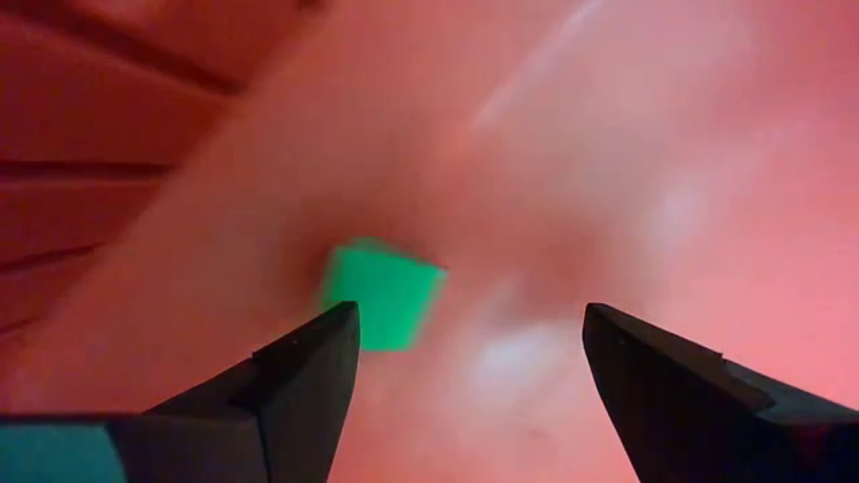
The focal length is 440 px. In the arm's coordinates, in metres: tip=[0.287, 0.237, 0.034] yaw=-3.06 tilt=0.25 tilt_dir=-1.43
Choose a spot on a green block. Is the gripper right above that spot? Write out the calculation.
Green block: pixel (380, 279)
Where the gripper would land: (465, 291)
Error right in the image ≈ -0.027 m
Error up in the image ≈ 0.006 m
Image right, in the arm's axes = (cos(yaw), sin(yaw)) = (cos(-3.06), sin(-3.06)) = (-0.997, -0.082)
Image up, in the arm's axes = (-sin(yaw), cos(yaw)) = (0.082, -0.997)
Move = error right × image right + error up × image up = -0.027 × (-0.997, -0.082) + 0.006 × (0.082, -0.997) = (0.027, -0.004) m
Target = tip + move = (0.287, 0.237) + (0.027, -0.004) = (0.314, 0.233) m
Distance to move = √(0.027² + (-0.004)²) = 0.027 m
Lined up (within 0.02 m)? 0.027 ≥ 0.02, so no
